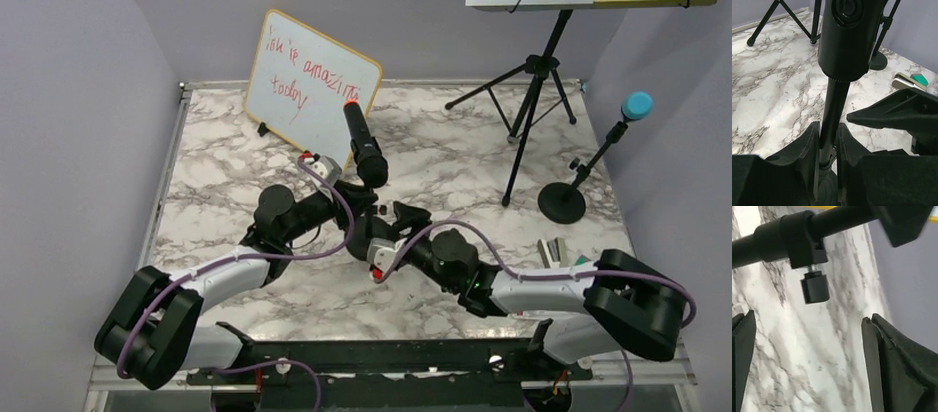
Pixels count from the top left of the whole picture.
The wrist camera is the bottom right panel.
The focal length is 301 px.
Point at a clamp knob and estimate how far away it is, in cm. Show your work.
Position in the image: (815, 286)
Opposite edges: (812, 271), (818, 302)
Span in pixels = sqrt((818 - 812)**2 + (302 - 271)**2) = 32 px
True span ~ 1.6 cm
Distance from the camera = focal length * true span / span in pixels = 301 * 1.6 / 32 = 15.1 cm
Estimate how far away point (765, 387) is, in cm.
30.3
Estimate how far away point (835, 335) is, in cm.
44.2
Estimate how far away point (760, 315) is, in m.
0.32
